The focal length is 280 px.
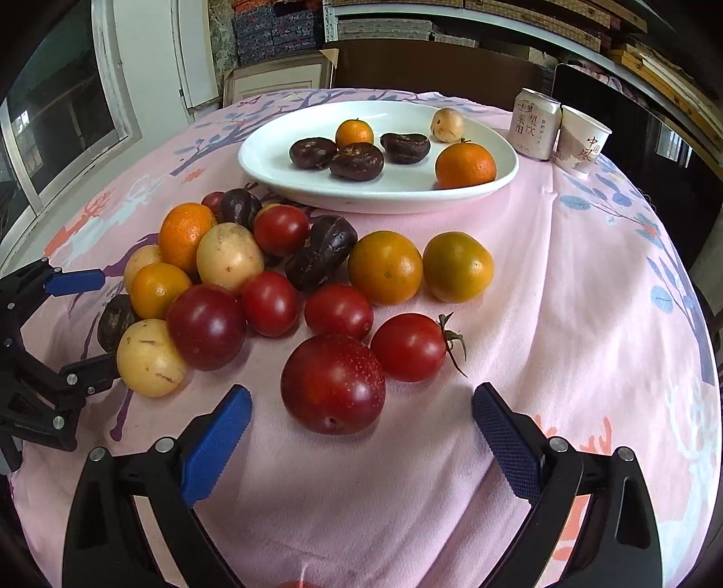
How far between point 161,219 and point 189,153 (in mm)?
189

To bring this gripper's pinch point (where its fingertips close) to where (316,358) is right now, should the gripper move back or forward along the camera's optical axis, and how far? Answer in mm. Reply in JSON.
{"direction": "back", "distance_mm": 34}

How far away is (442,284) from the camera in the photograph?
0.133 m

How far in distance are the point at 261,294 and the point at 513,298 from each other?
136mm

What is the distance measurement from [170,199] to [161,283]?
0.606 feet

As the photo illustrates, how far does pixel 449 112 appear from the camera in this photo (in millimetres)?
236

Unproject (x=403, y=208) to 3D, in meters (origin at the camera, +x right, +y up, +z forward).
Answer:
(0.025, 0.061, 0.162)

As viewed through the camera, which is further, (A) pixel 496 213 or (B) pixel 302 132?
(B) pixel 302 132

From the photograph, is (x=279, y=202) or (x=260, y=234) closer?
(x=260, y=234)

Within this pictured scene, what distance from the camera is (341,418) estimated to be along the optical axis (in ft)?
0.296

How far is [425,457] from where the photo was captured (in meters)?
0.098

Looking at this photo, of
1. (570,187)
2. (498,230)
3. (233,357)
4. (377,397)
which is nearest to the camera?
(377,397)

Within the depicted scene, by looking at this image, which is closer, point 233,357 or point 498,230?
point 233,357

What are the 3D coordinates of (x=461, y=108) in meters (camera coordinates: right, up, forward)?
(0.172, 0.350, 0.375)

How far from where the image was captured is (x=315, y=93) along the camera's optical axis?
44.4 cm

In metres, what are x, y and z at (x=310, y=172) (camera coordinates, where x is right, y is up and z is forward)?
(-0.046, 0.119, 0.220)

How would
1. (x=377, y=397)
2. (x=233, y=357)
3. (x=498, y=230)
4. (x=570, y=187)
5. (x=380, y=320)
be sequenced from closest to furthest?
1. (x=377, y=397)
2. (x=233, y=357)
3. (x=380, y=320)
4. (x=498, y=230)
5. (x=570, y=187)

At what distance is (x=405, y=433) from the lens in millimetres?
106

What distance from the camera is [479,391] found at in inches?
4.08

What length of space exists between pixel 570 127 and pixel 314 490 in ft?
1.364

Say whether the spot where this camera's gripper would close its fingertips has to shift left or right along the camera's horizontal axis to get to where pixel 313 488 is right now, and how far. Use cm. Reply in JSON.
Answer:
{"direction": "left", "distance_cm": 2.1}

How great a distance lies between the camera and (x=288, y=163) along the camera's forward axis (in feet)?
0.761

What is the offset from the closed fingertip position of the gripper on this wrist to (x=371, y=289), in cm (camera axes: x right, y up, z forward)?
(0.3, 4.5, 0.0)

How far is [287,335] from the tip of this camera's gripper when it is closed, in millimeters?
46

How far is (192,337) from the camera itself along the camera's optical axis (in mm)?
105

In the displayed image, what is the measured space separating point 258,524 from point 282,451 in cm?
3.6

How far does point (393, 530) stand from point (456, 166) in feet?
0.682
